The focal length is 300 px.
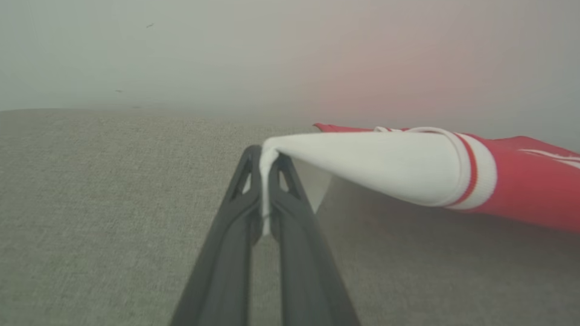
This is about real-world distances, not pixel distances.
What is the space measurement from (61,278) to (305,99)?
37.0 centimetres

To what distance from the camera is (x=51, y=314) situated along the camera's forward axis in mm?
157

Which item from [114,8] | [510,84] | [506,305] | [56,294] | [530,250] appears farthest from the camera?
[510,84]

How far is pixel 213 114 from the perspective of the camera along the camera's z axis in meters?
0.48

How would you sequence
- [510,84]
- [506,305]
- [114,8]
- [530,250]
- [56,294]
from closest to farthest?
[56,294]
[506,305]
[530,250]
[114,8]
[510,84]

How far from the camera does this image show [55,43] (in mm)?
399

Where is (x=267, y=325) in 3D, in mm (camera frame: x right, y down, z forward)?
(-13, 88, 170)

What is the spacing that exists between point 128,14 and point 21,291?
0.35m

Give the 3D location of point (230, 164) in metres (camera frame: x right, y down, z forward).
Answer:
(-0.053, 0.001, 0.267)

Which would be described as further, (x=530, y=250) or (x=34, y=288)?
(x=530, y=250)

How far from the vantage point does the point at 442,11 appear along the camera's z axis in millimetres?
377

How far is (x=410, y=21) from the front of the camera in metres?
0.39

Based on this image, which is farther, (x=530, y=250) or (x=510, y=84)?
(x=510, y=84)

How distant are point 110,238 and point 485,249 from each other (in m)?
0.27

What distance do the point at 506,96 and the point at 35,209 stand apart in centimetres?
60.0

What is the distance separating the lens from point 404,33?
0.40 m

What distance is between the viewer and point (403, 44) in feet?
1.33

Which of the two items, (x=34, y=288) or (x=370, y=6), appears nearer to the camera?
(x=34, y=288)

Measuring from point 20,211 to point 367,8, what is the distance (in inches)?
16.30

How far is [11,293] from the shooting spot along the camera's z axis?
16.1 cm

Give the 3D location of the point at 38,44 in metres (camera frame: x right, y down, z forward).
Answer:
(-0.371, -0.173, 0.399)

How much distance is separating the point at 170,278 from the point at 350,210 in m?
0.14

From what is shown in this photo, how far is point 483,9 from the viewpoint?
0.38 meters
